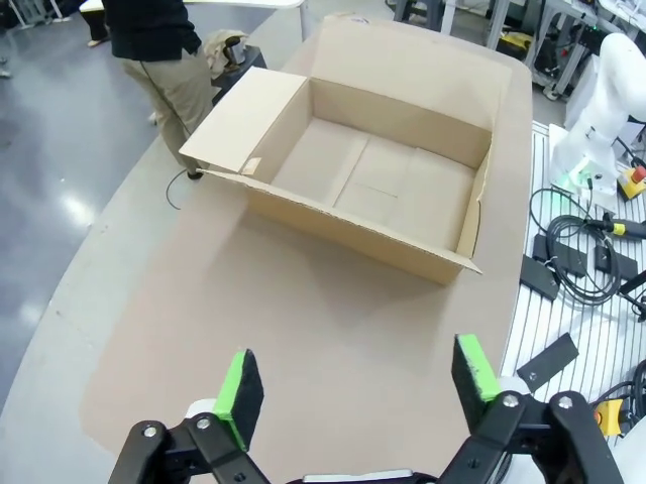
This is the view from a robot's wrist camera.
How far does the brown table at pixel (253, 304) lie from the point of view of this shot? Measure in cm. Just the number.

55.5

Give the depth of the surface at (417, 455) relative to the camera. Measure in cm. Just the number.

44.9

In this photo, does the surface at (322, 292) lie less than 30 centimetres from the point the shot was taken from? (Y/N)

N

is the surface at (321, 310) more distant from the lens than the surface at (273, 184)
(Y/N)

N

